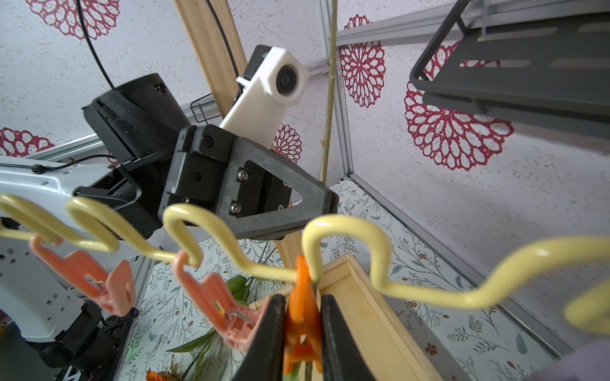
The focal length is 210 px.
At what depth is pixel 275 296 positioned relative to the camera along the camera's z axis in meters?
0.089

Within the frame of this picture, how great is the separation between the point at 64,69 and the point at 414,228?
90.8cm

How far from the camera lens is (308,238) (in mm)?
68

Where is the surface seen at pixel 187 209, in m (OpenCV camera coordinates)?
(-0.046, 0.009, 0.085)

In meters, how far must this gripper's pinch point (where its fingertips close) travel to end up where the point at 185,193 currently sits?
0.099

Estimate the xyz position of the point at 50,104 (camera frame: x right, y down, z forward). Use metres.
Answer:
(-0.596, -0.180, 0.502)

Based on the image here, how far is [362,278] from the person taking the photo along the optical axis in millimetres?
421

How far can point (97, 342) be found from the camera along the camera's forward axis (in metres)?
0.441

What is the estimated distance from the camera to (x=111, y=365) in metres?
0.451

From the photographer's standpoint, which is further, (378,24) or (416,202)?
(416,202)

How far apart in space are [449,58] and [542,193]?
0.726 feet

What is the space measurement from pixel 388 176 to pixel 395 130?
142mm

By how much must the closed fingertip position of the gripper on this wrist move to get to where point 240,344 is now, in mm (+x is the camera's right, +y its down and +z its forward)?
(-34, 30, 21)

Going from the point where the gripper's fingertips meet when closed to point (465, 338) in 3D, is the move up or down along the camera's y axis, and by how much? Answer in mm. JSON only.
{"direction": "down", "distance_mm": 182}

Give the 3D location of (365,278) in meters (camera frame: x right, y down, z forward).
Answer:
(0.124, 0.167, 0.417)

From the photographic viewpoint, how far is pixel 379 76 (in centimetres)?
51.8

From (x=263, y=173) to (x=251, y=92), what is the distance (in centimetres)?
6.3

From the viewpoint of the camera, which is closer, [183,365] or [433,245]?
[183,365]

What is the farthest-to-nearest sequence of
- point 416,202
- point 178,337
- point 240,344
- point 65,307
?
point 416,202, point 178,337, point 65,307, point 240,344

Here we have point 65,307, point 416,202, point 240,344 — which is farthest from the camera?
point 416,202

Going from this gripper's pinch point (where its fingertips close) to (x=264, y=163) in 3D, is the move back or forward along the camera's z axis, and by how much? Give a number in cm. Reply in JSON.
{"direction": "forward", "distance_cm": 4.2}

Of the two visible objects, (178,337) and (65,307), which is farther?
(178,337)

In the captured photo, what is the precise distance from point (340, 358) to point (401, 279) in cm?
46.0

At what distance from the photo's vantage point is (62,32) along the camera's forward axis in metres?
0.460

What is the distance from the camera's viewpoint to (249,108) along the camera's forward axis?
173 mm

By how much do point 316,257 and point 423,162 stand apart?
49.9 cm

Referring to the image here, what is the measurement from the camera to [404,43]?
41.9cm
